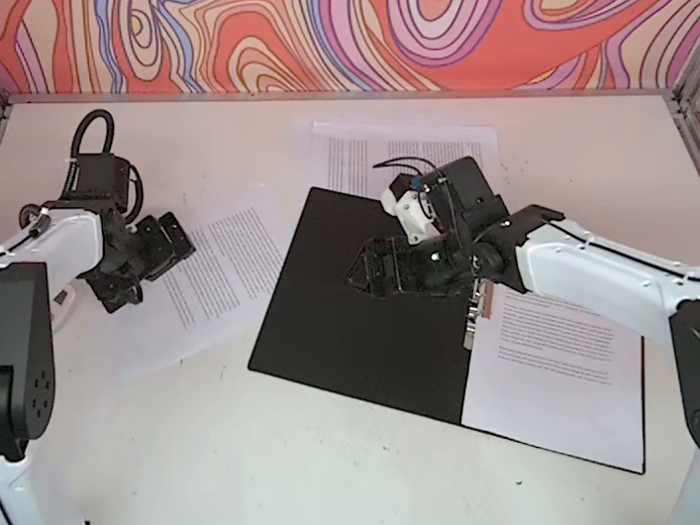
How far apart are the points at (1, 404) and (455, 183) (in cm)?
46.9
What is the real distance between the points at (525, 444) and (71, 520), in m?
0.515
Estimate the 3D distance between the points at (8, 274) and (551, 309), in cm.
72.1
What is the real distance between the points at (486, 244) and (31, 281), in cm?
41.6
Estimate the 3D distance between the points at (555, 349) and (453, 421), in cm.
17.7
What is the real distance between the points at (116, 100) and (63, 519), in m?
0.774
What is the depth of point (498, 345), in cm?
94.8
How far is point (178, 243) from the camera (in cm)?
92.0
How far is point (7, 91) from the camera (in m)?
1.257
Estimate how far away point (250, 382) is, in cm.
92.3
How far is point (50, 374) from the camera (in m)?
0.544
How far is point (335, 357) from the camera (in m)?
0.934
